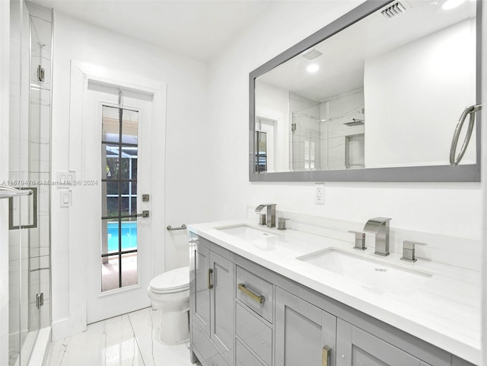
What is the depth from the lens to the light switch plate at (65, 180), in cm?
189.0
